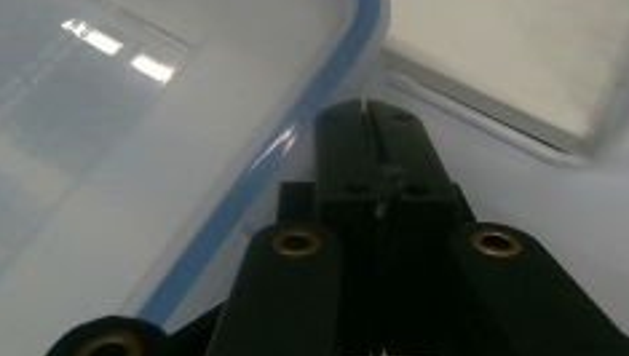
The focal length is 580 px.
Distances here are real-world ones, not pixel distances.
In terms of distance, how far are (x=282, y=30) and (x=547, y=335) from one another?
144mm

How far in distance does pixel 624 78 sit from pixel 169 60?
139 mm

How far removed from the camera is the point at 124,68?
0.606ft

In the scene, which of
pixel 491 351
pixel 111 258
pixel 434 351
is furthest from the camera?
pixel 111 258

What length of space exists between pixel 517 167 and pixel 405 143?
0.286ft

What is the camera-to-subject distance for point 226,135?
175mm

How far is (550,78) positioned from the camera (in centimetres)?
16.8

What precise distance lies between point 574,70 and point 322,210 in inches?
4.73

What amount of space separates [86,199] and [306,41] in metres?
0.082

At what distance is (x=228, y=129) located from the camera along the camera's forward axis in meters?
0.175

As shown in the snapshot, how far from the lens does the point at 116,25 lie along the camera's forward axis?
191mm

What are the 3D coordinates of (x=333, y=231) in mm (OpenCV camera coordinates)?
(2, 7, 77)

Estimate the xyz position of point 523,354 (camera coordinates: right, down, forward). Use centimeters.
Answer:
(2.0, 1.7, 5.7)

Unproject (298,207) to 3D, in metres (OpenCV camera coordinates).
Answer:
(-0.002, 0.004, 0.089)

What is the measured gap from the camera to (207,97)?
0.179 m

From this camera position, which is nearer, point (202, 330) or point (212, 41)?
point (202, 330)

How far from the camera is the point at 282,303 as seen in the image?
65 mm

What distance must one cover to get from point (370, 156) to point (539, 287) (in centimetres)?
3.4

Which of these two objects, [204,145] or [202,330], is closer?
[202,330]

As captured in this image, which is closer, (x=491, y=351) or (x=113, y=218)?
(x=491, y=351)

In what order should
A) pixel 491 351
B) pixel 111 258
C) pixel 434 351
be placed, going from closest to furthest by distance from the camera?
pixel 491 351 < pixel 434 351 < pixel 111 258

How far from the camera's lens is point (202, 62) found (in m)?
0.184

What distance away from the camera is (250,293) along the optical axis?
6.6 centimetres
